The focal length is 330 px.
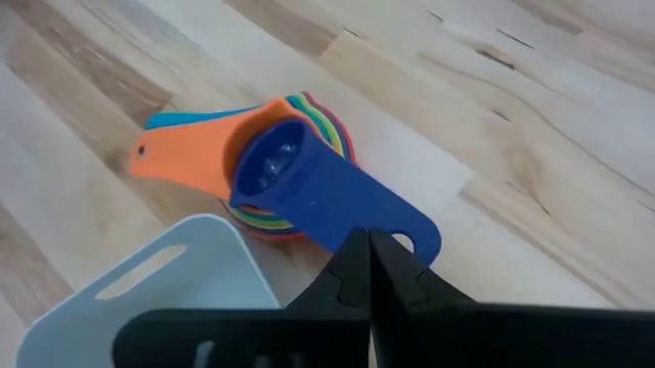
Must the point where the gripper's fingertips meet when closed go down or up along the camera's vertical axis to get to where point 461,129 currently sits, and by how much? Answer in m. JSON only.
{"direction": "up", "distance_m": 0.059}

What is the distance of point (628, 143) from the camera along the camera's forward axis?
21.5cm

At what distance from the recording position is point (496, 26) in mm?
247

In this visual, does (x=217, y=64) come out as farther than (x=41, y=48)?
No

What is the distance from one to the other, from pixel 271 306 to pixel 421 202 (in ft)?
0.41

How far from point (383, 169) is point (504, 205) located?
0.274ft

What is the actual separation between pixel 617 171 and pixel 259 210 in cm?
22.6

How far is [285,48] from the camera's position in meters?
0.28

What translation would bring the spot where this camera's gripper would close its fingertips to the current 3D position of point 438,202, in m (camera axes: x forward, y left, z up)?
(0.120, -0.062, 0.007)

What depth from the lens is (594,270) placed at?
0.668 ft

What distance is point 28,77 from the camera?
1.056 ft

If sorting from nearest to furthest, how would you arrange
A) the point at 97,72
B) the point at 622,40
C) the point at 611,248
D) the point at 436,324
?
1. the point at 436,324
2. the point at 611,248
3. the point at 622,40
4. the point at 97,72

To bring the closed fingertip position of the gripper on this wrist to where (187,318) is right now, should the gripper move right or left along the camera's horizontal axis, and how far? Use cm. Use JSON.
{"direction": "left", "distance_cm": 2.6}

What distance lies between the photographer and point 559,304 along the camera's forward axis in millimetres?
204

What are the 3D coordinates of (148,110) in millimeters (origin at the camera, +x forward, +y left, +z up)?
(288, 158, 65)

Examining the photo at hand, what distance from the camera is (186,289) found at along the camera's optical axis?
238 mm

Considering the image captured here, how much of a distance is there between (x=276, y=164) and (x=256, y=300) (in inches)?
4.11

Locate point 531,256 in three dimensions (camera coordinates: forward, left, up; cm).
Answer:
(21.2, -12.7, -4.4)

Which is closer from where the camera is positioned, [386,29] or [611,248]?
[611,248]

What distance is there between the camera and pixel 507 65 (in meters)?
0.24

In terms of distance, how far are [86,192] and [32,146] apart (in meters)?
0.08

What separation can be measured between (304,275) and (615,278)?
0.636 feet

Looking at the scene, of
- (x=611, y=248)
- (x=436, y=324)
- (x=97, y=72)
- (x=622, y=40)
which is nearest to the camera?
(x=436, y=324)

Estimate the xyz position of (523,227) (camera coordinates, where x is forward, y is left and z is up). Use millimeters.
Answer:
(216, -124, -27)

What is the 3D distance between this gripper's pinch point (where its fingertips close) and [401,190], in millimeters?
133

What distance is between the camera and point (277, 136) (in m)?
0.19
